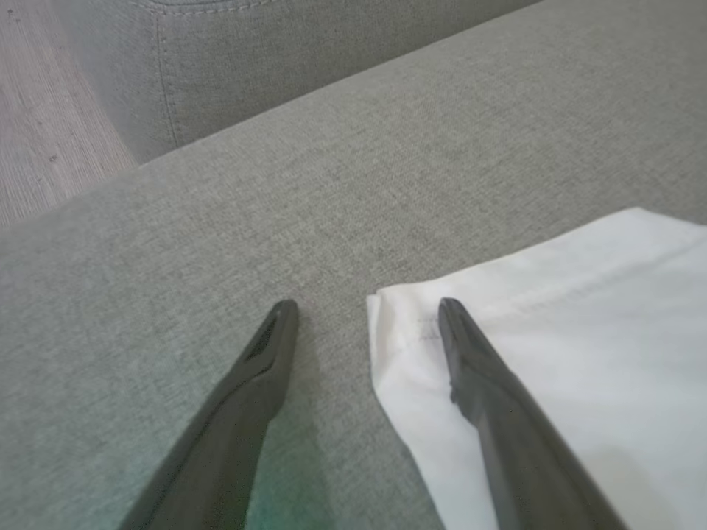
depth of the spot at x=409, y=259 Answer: 152 millimeters
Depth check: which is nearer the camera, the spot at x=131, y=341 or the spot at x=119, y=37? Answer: the spot at x=131, y=341
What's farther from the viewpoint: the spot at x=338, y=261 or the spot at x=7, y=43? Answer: the spot at x=7, y=43
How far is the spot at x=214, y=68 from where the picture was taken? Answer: 228 millimeters
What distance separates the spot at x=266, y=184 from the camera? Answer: 150 millimeters
